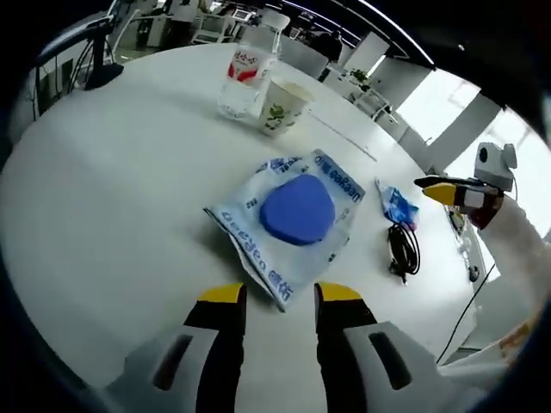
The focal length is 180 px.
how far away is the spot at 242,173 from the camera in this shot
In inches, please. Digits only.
7.9
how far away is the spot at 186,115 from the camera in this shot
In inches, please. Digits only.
8.3
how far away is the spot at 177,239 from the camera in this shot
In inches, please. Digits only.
5.1
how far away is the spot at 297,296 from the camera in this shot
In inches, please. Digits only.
5.8
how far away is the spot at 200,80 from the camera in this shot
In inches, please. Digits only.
11.1
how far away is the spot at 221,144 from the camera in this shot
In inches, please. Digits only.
8.3
